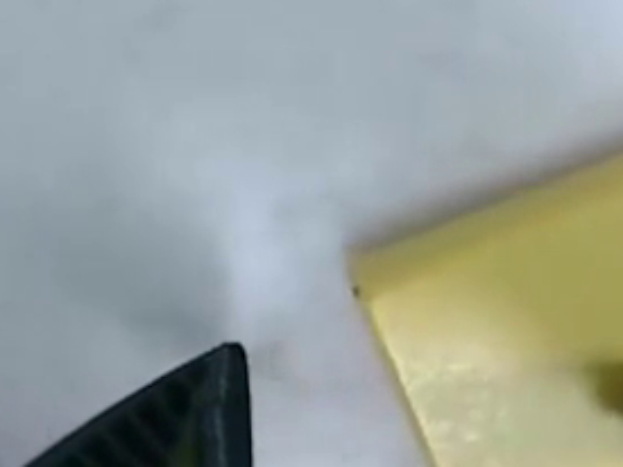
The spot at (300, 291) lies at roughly 0.141 metres from the camera.
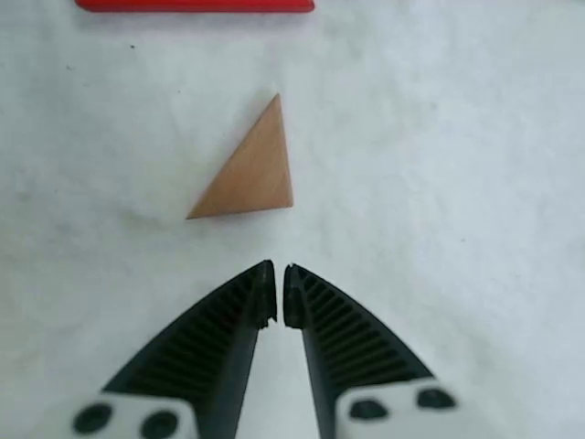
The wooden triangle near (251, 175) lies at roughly 0.141 metres from the camera.
